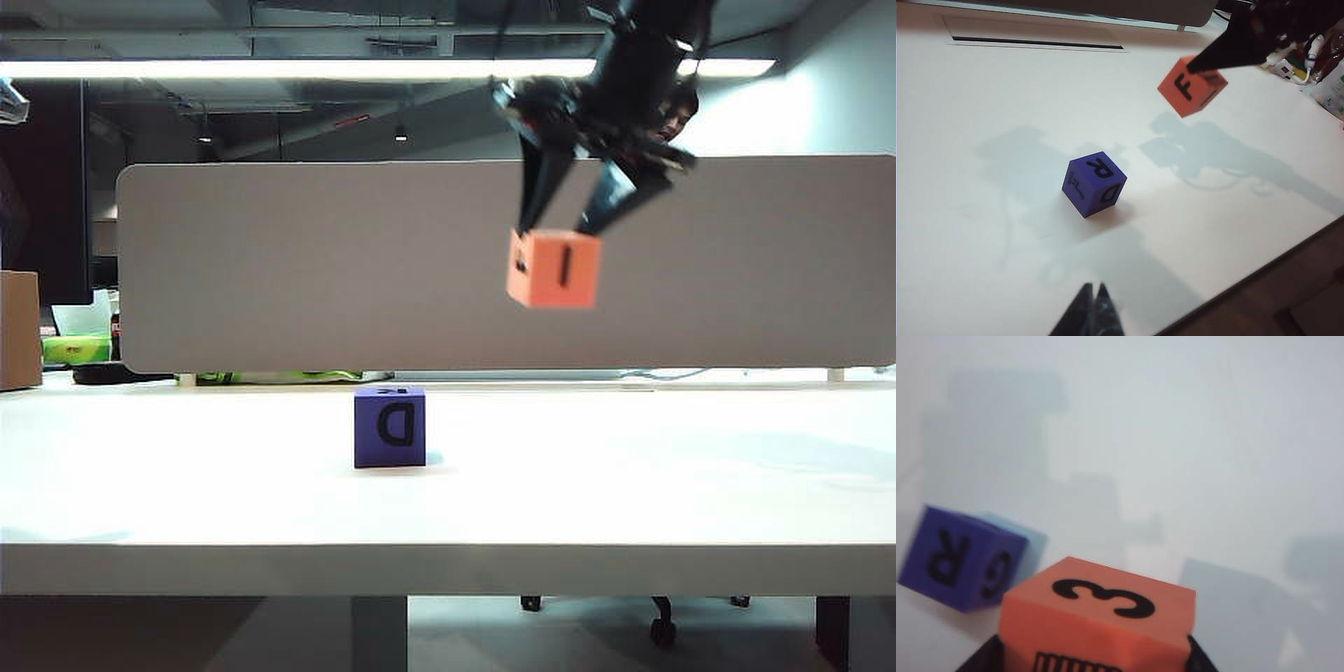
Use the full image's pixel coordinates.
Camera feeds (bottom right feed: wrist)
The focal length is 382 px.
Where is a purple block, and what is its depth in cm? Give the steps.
Location: (965, 557)
Edge pixels: (913, 539), (1013, 582)
Apparent size = √((1013 - 913)² + (582 - 539)²) = 109 px
True size ≈ 7.0 cm
Distance from the camera = focal length · true size / apparent size = 382 · 7.0 / 109 = 24.5 cm
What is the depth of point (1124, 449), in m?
0.276
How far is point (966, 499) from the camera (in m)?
0.289
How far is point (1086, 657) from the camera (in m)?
0.089
